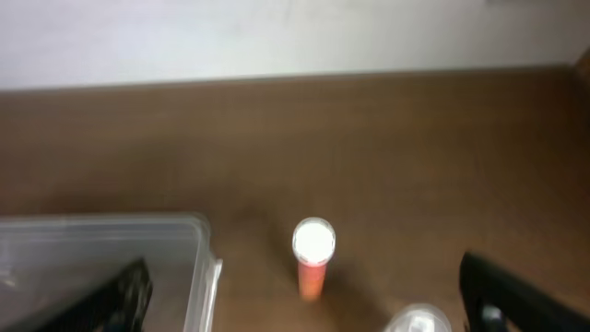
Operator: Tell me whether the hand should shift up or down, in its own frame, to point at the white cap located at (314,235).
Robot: down
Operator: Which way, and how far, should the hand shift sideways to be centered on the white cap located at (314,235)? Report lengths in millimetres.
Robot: 18 millimetres to the right
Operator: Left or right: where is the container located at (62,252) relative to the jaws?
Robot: left
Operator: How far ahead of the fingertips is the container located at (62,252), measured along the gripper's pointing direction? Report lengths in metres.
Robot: ~0.196 metres
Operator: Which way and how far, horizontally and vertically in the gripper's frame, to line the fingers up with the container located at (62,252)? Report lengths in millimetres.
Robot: 268 millimetres to the left, then 163 millimetres down
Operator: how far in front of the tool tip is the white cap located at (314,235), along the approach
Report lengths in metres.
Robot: ~0.128 metres
